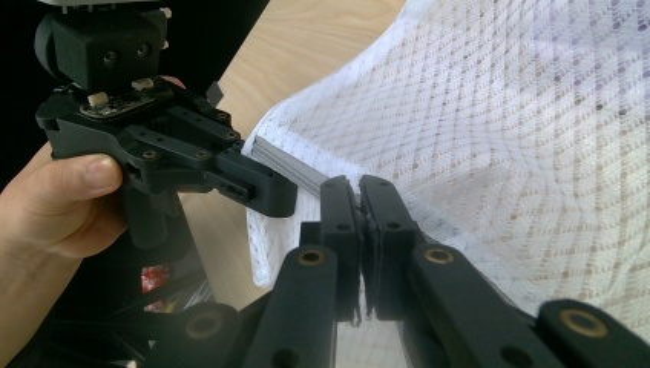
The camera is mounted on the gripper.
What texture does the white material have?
An open mesh with small holes

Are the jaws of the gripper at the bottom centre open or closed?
Closed, or nearly closed

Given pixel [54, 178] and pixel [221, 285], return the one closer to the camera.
pixel [54, 178]

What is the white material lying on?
A light wooden surface

